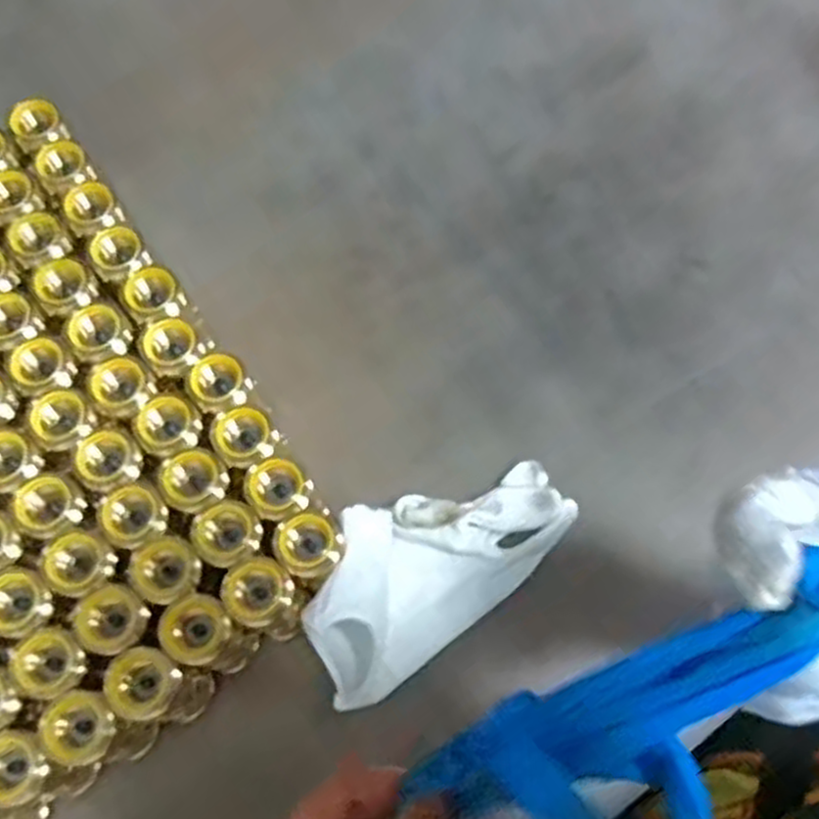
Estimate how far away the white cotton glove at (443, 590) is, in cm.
39.4
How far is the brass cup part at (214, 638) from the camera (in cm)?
38.3
